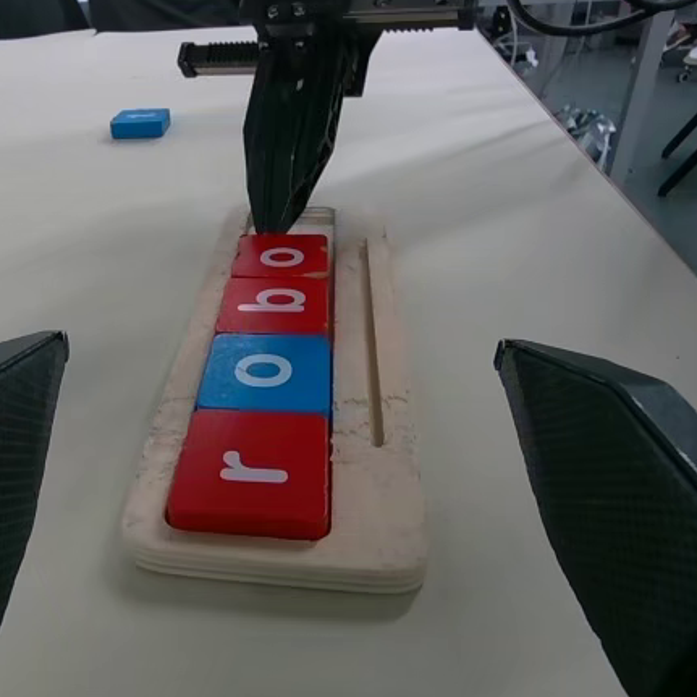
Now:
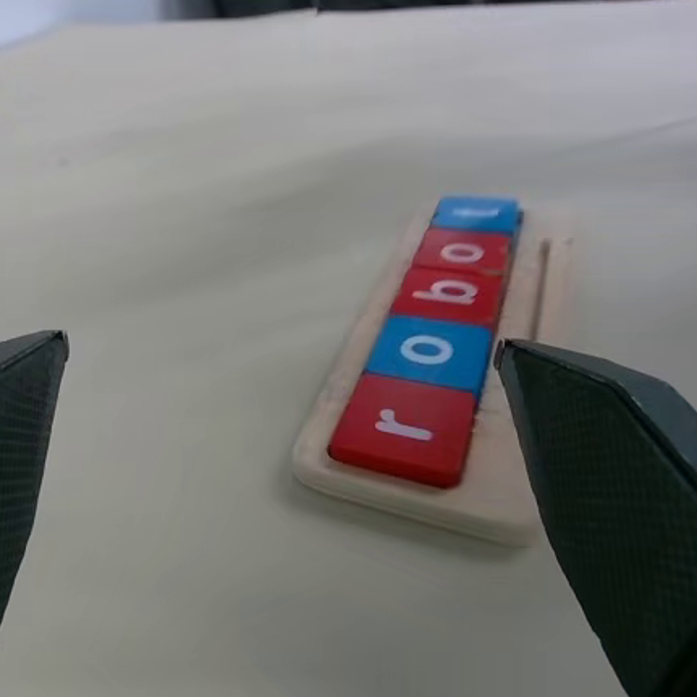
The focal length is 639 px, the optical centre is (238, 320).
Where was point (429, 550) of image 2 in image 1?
[307, 623]
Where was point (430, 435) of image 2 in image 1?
[286, 476]
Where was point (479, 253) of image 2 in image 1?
[299, 255]
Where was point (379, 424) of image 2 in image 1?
[223, 471]
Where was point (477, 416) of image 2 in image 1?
[333, 442]
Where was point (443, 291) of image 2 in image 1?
[271, 301]
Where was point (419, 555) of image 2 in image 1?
[297, 632]
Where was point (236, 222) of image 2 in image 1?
[24, 248]
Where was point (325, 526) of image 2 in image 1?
[175, 618]
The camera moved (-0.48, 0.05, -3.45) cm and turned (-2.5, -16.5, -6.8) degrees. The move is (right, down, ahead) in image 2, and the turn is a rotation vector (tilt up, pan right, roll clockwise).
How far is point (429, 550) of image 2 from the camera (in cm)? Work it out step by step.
In image 1: (307, 623)
Lens distortion: small
With the camera's turn undone = (307, 623) rotated by (2.5, 16.5, 6.8) degrees = (463, 626)
Disparity in y = 626 - 550 = 76 px
Pixels from centre = 626 - 320 = 306 px
Depth = (focal length * move down - pixels from centre * move ahead) / disparity = (639 * 0.05 - 306 * (-3.45)) / 76 = (31.95 - (-1055.7)) / 76 = 1087.65 / 76 = 14.3 cm
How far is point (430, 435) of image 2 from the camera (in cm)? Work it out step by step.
In image 1: (286, 476)
Lens distortion: small
With the camera's turn undone = (286, 476) rotated by (2.5, 16.5, 6.8) degrees = (460, 471)
Disparity in y = 471 - 435 = 36 px
Pixels from centre = 471 - 320 = 151 px
Depth = (focal length * move down - pixels from centre * move ahead) / disparity = (639 * 0.05 - 151 * (-3.45)) / 36 = (31.95 - (-520.95)) / 36 = 552.9 / 36 = 15.4 cm
